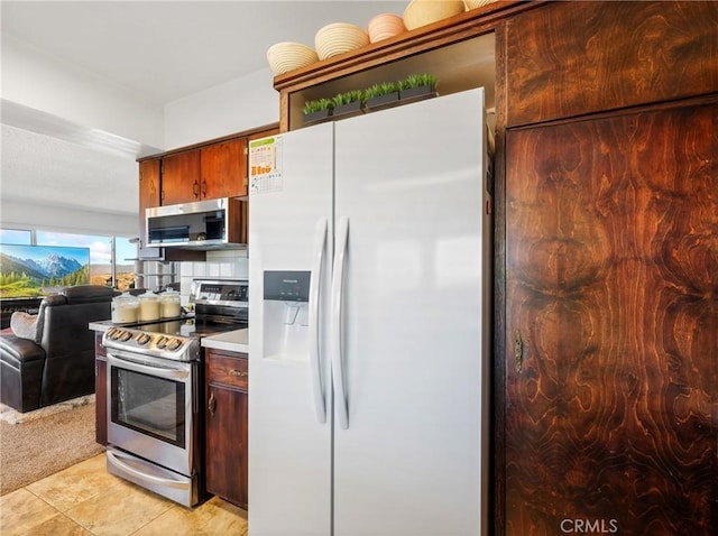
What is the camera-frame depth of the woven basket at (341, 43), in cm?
150.0
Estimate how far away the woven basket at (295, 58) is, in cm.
161.4
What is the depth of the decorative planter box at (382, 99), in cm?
139.1
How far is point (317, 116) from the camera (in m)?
1.555
